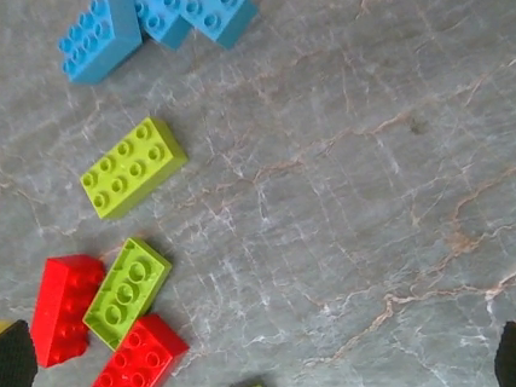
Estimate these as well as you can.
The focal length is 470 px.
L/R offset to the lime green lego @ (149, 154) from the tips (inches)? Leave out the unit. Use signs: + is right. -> -2.7
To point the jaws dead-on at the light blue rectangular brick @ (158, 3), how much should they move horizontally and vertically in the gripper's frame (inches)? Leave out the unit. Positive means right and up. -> (-2.5, 1.4)
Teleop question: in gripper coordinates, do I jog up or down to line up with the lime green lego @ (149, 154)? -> down
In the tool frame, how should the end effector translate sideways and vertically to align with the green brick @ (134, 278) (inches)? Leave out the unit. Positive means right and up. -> (-3.1, -4.6)
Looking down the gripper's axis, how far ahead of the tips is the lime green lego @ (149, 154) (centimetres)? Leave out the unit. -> 18.6
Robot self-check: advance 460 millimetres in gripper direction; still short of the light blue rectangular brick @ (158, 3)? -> no
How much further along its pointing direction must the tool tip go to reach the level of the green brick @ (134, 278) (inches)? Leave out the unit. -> 6.4
